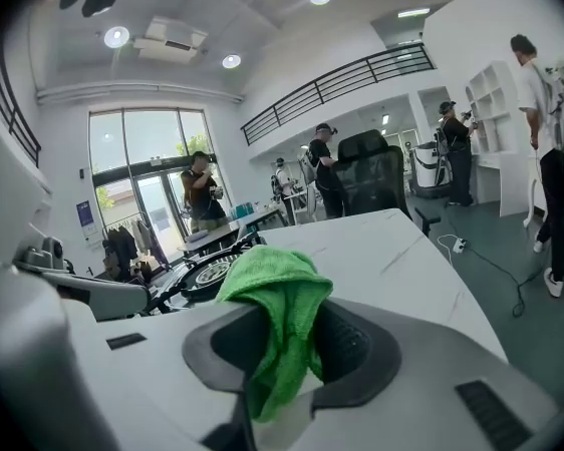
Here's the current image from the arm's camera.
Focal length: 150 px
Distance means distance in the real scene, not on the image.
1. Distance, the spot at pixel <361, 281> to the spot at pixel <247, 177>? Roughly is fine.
5.4 meters
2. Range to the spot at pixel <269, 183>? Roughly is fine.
5.9 meters
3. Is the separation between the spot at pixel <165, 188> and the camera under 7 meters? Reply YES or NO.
YES
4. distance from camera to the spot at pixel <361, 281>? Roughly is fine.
0.2 meters
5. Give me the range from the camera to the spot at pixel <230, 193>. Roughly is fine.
4.6 meters
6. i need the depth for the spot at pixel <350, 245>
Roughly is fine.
0.4 meters
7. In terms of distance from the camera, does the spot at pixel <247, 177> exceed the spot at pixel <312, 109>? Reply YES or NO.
YES
